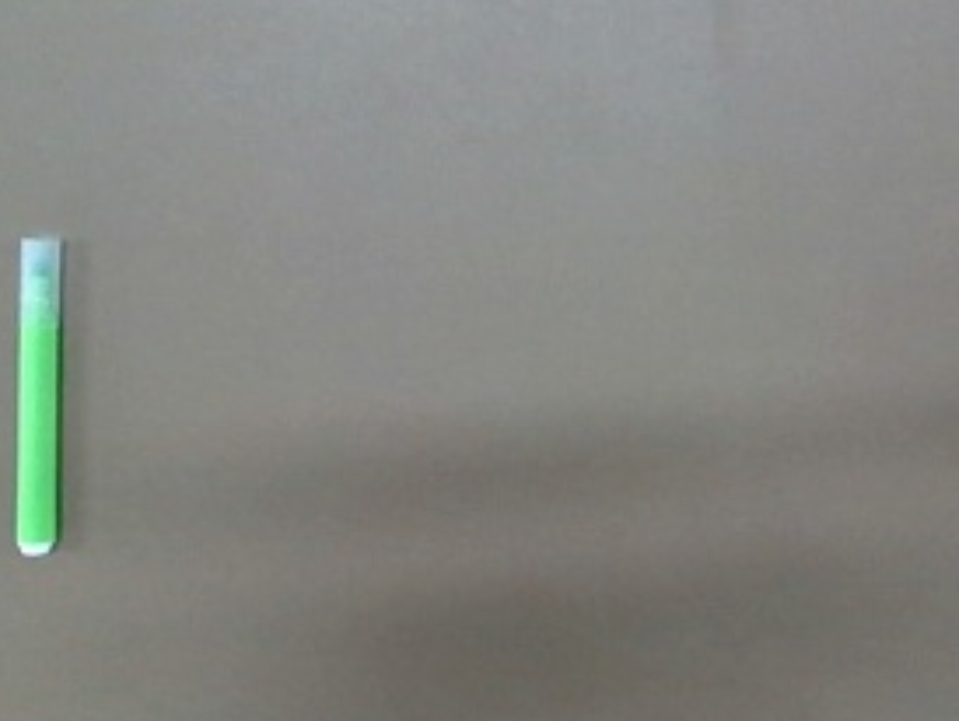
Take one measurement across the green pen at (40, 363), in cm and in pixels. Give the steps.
Physical size ≈ 13.4 cm
Edges: (36, 554), (43, 236)
Size in pixels = √((43 - 36)² + (554 - 236)²) = 318 px
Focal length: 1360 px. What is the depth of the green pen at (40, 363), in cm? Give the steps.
Distance from the camera = focal length · physical size / size in pixels = 1360 · 13.4 / 318 = 57.3 cm
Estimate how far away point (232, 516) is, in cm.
57.3
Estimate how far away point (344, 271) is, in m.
0.56
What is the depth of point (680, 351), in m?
0.57
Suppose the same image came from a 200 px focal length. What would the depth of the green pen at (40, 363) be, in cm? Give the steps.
Distance from the camera = focal length · physical size / size in pixels = 200 · 13.4 / 318 = 8.4 cm
